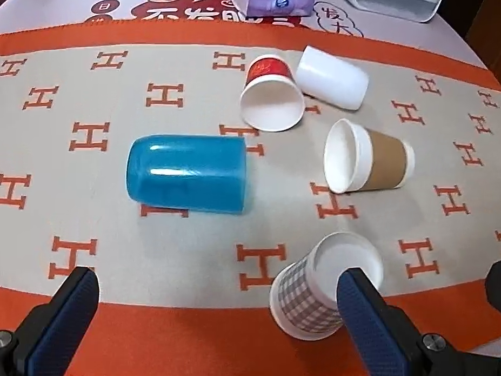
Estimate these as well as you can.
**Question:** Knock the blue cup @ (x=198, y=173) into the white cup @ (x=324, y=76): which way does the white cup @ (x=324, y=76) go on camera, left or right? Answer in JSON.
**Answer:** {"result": "right"}

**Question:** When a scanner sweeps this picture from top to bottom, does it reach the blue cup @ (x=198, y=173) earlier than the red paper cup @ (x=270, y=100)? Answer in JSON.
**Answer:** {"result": "no"}

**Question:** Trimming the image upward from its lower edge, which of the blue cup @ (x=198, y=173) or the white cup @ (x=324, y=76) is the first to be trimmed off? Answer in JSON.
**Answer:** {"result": "the blue cup"}

